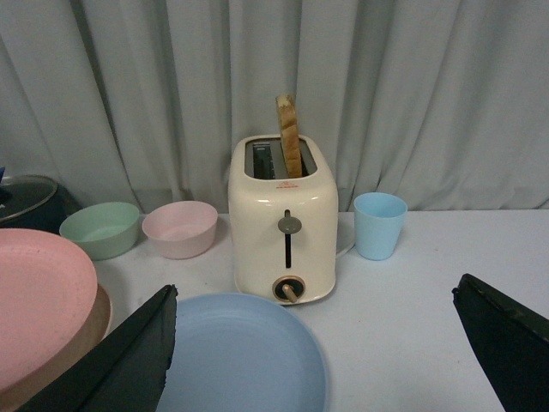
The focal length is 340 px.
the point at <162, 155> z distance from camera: 54.7 centimeters
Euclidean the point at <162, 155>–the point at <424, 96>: 40.9 centimeters
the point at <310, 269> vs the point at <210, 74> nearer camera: The point at <310, 269>
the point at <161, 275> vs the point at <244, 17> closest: The point at <244, 17>
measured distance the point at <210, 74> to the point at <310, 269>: 30.0 centimeters
